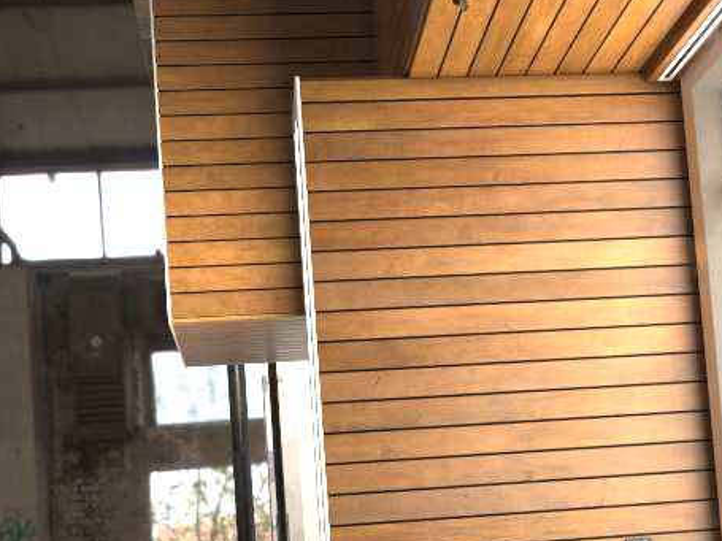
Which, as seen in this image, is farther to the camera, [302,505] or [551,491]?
[302,505]

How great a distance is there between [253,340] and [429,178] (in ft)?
6.79

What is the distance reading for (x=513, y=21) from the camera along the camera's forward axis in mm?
5855

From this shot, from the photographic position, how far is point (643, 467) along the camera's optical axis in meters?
6.14

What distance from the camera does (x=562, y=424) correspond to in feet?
20.2

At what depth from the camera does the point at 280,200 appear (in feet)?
24.6

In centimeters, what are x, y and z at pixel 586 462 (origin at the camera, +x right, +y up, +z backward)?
(100, -85, -613)

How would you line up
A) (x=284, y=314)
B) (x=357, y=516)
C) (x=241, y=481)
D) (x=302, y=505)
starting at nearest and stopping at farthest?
1. (x=357, y=516)
2. (x=284, y=314)
3. (x=302, y=505)
4. (x=241, y=481)

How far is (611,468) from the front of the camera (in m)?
6.13

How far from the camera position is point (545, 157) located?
641 cm

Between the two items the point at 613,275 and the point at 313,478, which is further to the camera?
the point at 313,478

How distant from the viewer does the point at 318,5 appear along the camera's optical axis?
7.74 metres

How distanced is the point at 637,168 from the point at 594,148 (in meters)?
0.22

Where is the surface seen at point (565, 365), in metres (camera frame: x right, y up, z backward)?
(0.91, -0.42, -6.22)

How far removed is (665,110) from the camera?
650cm

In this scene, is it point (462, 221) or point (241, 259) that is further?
point (241, 259)

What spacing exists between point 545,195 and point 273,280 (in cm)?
169

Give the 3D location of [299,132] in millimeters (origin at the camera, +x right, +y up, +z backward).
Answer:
(-268, 600, -6353)

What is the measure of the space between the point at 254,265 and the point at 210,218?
34cm

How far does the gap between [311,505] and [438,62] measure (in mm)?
4701

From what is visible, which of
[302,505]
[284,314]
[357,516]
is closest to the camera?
[357,516]

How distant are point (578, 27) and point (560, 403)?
161 cm

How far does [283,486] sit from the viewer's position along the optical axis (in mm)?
9359
